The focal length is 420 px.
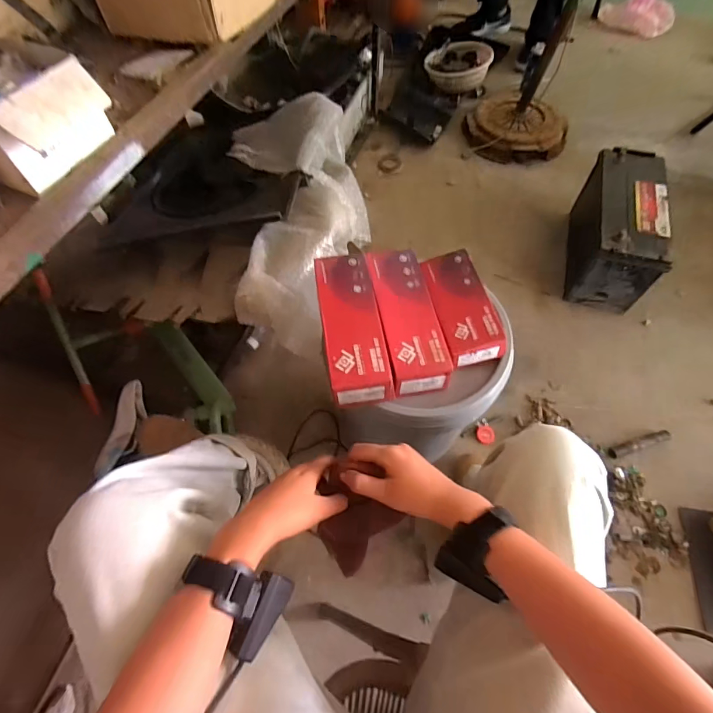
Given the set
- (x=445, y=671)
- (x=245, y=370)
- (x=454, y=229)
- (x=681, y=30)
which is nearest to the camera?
(x=445, y=671)

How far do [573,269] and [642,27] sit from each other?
1551 millimetres

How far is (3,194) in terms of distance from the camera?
20.69 inches

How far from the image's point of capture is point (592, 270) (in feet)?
3.396

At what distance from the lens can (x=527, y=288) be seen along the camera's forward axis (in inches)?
45.93

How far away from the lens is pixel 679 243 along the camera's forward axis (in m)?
1.190

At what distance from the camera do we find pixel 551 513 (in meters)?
0.417

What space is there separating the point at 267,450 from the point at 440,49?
163.6 cm

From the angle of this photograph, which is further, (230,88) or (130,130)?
(230,88)

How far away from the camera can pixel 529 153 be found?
1.429 m

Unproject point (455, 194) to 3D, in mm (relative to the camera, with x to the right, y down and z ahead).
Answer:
(326, -531, 1366)

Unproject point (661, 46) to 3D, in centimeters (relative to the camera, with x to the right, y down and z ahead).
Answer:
(132.8, -135.1, 181.4)

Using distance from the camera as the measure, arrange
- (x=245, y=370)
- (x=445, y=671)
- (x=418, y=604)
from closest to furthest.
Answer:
(x=445, y=671) < (x=418, y=604) < (x=245, y=370)

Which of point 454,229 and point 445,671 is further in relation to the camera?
point 454,229

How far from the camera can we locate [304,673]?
0.411 m

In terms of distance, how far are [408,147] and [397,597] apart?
1.386 meters

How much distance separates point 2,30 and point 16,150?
38.1cm

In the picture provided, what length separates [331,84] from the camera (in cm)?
135.7

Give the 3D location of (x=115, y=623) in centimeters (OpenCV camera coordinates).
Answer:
(-19.3, 21.4, 33.4)

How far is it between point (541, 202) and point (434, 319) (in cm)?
95.7

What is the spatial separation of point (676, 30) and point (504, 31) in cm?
72.7

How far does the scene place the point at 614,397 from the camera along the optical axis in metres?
1.009

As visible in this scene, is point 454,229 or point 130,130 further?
point 454,229
